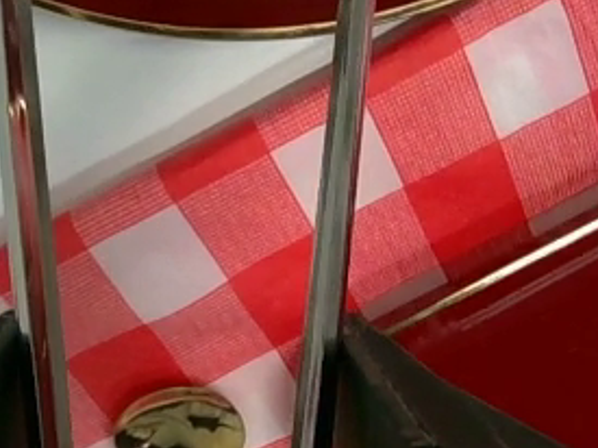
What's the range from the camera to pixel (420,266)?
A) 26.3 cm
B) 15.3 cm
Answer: A
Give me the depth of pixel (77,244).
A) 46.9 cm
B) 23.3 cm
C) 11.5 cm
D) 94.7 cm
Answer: B
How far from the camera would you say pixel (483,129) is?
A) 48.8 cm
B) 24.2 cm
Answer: B
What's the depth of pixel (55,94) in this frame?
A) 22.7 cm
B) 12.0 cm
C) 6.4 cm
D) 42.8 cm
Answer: A
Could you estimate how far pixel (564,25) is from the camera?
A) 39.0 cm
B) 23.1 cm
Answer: B
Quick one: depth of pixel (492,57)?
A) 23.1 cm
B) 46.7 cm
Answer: A
